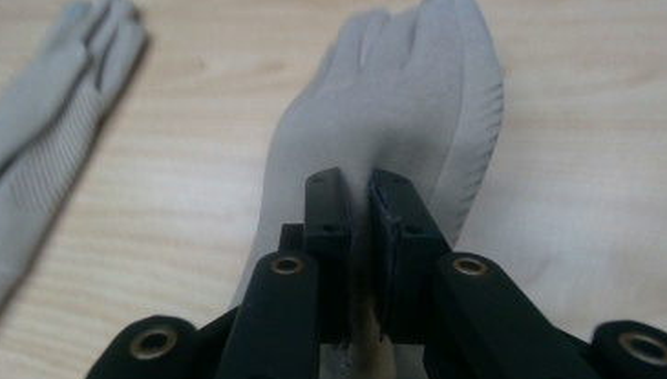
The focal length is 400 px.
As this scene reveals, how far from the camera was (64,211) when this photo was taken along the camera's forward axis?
7.83 inches

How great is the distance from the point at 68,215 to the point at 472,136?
0.196 meters

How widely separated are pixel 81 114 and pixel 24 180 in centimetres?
4.5

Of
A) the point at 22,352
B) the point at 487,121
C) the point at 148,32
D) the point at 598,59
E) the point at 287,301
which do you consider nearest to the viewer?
the point at 287,301

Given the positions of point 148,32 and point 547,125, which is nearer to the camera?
point 547,125

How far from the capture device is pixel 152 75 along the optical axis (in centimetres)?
23.6

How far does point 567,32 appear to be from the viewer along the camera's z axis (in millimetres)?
208

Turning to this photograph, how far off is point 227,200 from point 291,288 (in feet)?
0.433

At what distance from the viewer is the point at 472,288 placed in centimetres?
6.6

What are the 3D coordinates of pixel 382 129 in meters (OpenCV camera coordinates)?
(0.014, -0.017, 0.116)

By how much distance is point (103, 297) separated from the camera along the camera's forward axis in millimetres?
174

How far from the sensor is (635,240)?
15.6 centimetres

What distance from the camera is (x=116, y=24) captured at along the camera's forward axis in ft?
0.802

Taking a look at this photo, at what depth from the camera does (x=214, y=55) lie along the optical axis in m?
0.237

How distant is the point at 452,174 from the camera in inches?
4.54

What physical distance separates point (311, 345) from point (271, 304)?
0.034 feet

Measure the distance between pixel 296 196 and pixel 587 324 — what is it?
11.4 centimetres

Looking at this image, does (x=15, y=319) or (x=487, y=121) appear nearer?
(x=487, y=121)

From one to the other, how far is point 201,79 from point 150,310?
0.431 ft

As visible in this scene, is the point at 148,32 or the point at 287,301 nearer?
the point at 287,301

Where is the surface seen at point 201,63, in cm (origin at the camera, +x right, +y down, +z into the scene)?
(-7.9, -7.6, 23.5)

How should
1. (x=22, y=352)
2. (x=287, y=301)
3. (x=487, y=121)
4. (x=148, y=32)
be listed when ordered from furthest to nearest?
(x=148, y=32) > (x=22, y=352) > (x=487, y=121) > (x=287, y=301)

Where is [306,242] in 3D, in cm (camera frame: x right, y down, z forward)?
(-0.5, 1.0, 7.6)
